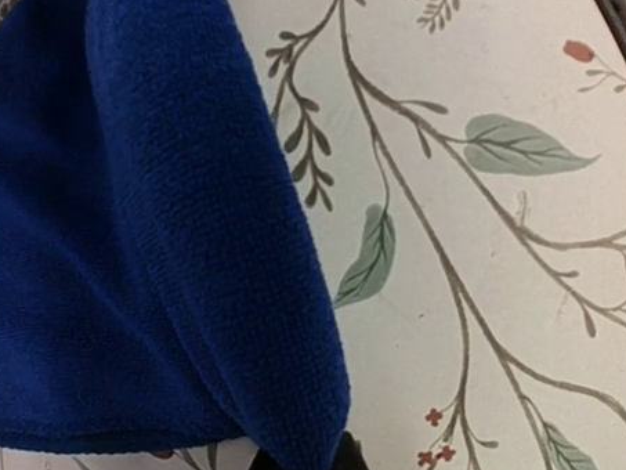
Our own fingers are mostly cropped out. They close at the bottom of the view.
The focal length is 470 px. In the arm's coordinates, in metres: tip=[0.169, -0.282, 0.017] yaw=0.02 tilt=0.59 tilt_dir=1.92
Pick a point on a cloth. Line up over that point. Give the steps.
Cloth: pixel (89, 289)
Where the gripper would land: (309, 448)
Error right in the picture ≈ -0.062 m
Error up in the picture ≈ 0.032 m
Picture right, in the arm's axes = (cos(yaw), sin(yaw)) = (cos(0.02), sin(0.02)) = (1.000, 0.020)
Picture up, in the arm's axes = (-sin(yaw), cos(yaw)) = (-0.020, 1.000)
Move = error right · picture right + error up · picture up = -0.062 · (1.000, 0.020) + 0.032 · (-0.020, 1.000) = (-0.063, 0.031) m
Target = tip + move = (0.169, -0.282) + (-0.063, 0.031) = (0.106, -0.251) m
Distance to move = √((-0.063)² + 0.031²) = 0.070 m
Lined up already (within 0.02 m)? 0.070 ≥ 0.02, so no
